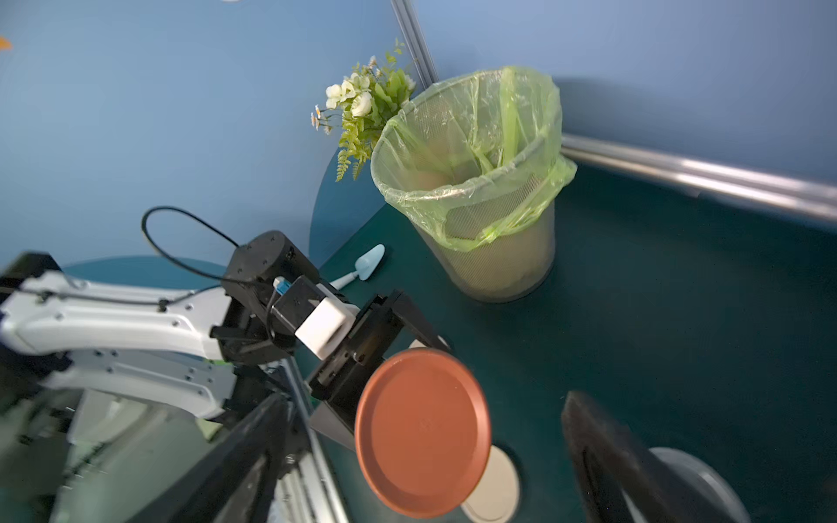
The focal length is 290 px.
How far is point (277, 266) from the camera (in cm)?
27.7
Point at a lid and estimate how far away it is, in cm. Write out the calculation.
Location: (423, 426)
Edge pixels: (355, 433), (490, 433)
Apparent size = 490 - 355 = 135 px
True size ≈ 7.7 cm
Depth = focal length · true size / apparent size = 290 · 7.7 / 135 = 16.5 cm
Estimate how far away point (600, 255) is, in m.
0.506
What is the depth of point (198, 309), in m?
0.327
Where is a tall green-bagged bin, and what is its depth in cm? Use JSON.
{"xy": [469, 209], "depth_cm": 34.2}
